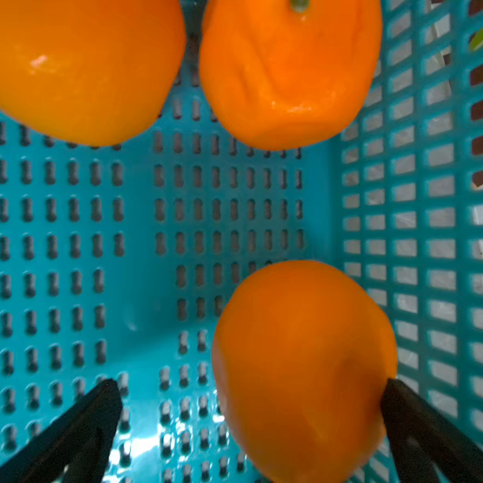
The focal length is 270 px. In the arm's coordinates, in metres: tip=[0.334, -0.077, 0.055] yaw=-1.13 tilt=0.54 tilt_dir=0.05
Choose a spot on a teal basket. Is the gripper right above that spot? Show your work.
Teal basket: pixel (30, 234)
Spot straight below the gripper: (250, 395)
Gap right in the image ~ -0.088 m
Gap up in the image ~ 0.053 m
Image right, in the arm's axes = (cos(yaw), sin(yaw)) = (cos(-1.13), sin(-1.13)) = (0.427, -0.904)
Image up, in the arm's axes = (-sin(yaw), cos(yaw)) = (0.904, 0.427)
Move = gap right * image right + gap up * image up = -0.088 * (0.427, -0.904) + 0.053 * (0.904, 0.427) = (0.010, 0.102) m
Goal = tip + move = (0.334, -0.077) + (0.010, 0.102) = (0.344, 0.025) m
Distance to move = sqrt(0.010**2 + 0.102**2) = 0.102 m
Lined up (within 0.02 m)? 0.102 >= 0.02, so no
